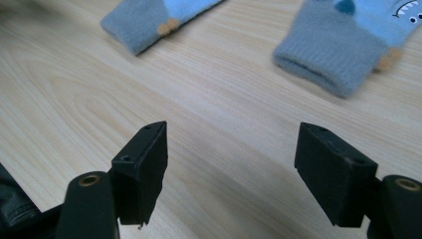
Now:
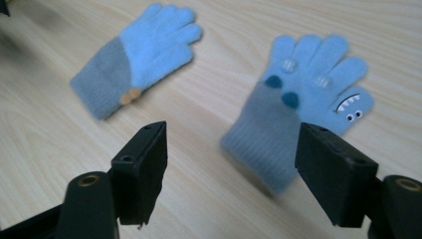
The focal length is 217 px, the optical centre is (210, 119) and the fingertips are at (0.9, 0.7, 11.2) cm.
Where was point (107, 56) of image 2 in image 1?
out of view
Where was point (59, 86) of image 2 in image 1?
[86, 34]
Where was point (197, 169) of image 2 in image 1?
[249, 87]
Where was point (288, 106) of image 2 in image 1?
[343, 13]
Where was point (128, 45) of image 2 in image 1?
out of view
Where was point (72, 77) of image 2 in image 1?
[102, 17]
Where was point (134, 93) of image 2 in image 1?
[173, 22]
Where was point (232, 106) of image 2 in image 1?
[278, 30]
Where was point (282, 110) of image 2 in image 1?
[338, 18]
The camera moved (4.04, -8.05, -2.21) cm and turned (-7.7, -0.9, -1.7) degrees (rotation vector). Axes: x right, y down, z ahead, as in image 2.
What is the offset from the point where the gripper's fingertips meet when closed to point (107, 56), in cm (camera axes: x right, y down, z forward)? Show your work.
Match in image 1: out of view, so can't triangulate
Depth ≈ 20.3 cm
Right of the camera = (x - centre x) × depth / focal length = (107 - 210) × 20.3 / 217 = -9.6 cm
Down from the camera = (y - centre y) × depth / focal length = (56 - 119) × 20.3 / 217 = -5.9 cm
Offset = (right, down, depth) - fingertips = (-9.6, -5.9, 20.3) - (0.9, 0.7, 11.2) = (-10.5, -6.6, 9.1) cm
Between the fingers? no
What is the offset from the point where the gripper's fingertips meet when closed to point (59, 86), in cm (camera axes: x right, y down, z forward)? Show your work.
Match in image 1: (86, 34)
Lens distortion: small
With the camera's turn undone = (86, 34) rotated by (7.7, 0.9, 1.7) degrees = (86, -5)
Shift in y = -5 - 86 = -91 px
Pixels from centre = -5 - 119 = -124 px
Depth = (focal length × move down - pixels from centre × move ahead) / shift = (217 × (-8.05) - (-124) × (-2.21)) / (-91) = (-1746.85 - 274.04) / (-91) = -2020.89 / (-91) = 22.2 cm
Right of the camera ≈ -15.7 cm
Down from the camera ≈ -3.4 cm
Offset = (right, down, depth) - fingertips = (-15.7, -3.4, 22.2) - (0.9, 0.7, 11.2) = (-16.6, -4.1, 11.0) cm
Between the fingers? no
